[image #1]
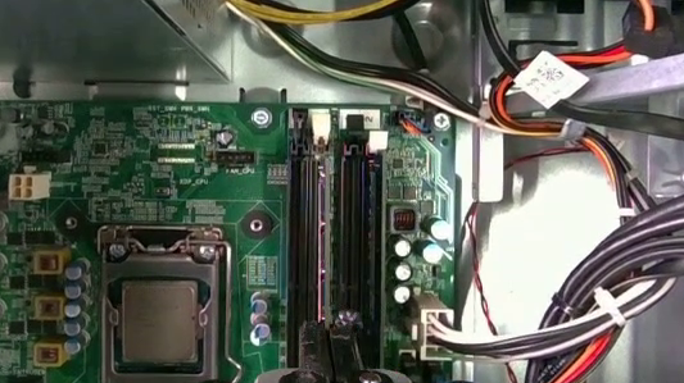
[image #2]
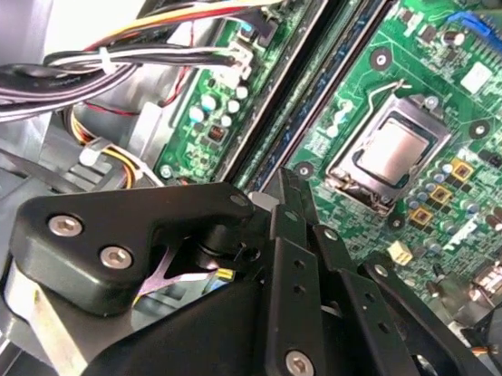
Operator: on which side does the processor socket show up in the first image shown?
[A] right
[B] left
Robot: B
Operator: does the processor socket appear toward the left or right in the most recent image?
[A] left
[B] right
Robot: B
